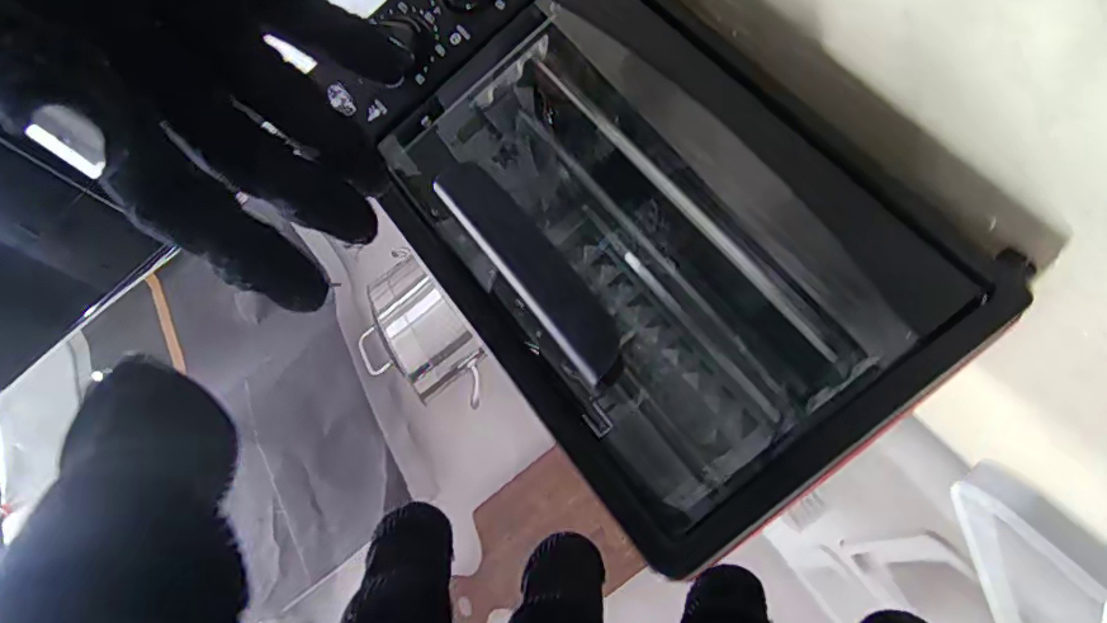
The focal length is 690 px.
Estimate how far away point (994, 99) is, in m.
0.252
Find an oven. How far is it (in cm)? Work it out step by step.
Position in the image: (709, 287)
Edge pixels: (481, 337), (778, 92)
Apparent size = sqrt((778 - 481)**2 + (337 - 92)**2) = 385 px
Physical size ~ 17.0 cm
Distance from the camera = focal length * physical size / apparent size = 690 * 17.0 / 385 = 30.5 cm
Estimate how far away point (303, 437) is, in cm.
83.7
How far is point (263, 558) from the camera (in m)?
0.805
